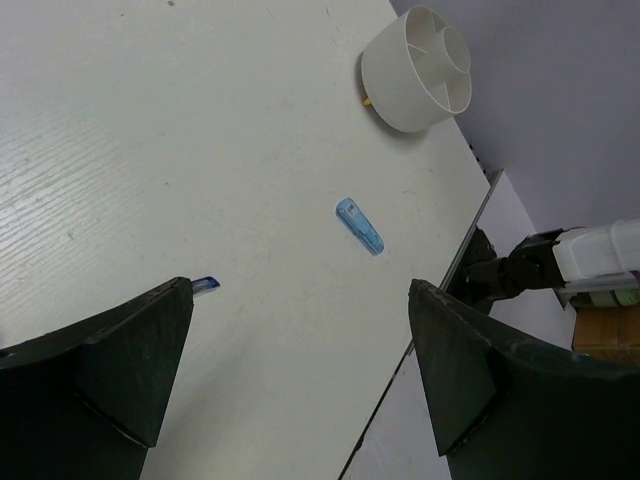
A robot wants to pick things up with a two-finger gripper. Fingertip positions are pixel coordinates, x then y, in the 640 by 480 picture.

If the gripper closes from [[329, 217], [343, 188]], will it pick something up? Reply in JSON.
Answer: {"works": false, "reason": "slips"}

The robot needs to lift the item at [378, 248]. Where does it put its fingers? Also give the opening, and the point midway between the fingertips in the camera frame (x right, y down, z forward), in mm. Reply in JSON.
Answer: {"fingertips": [[347, 242], [371, 216]], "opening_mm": 60, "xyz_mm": [60, -19, 496]}

